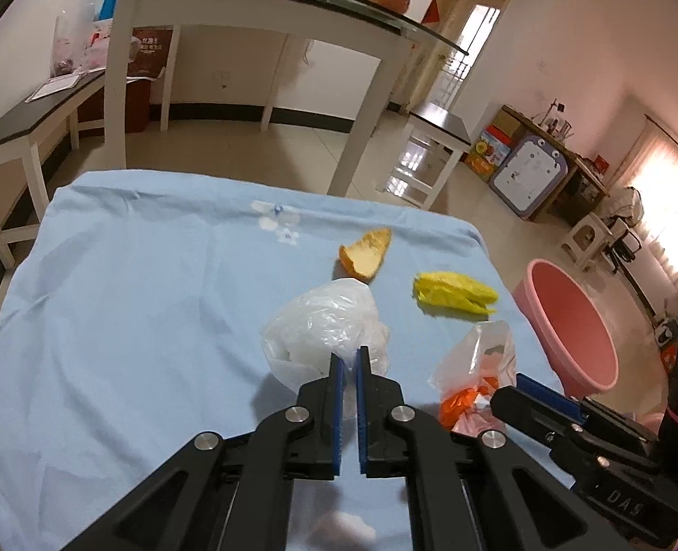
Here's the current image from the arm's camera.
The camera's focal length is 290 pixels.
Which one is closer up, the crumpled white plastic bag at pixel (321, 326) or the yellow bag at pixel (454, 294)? It's the crumpled white plastic bag.
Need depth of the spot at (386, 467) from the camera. Estimated at 65 mm.
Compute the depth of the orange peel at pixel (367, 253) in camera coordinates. 280 mm from the camera.
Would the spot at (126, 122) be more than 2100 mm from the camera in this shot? no
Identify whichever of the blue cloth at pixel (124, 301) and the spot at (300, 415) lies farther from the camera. The blue cloth at pixel (124, 301), by depth.
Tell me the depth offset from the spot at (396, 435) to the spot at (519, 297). The spot at (519, 297) is farther by 251 mm.
